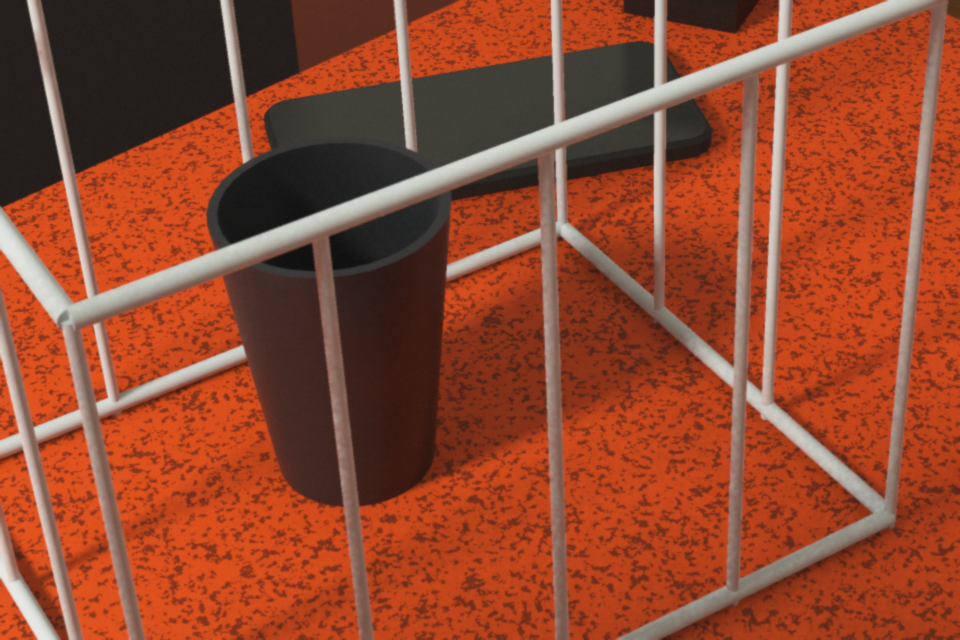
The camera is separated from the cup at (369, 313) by 22 inches.
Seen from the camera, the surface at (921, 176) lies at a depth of 21 inches.
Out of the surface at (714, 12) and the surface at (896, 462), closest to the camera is the surface at (896, 462).
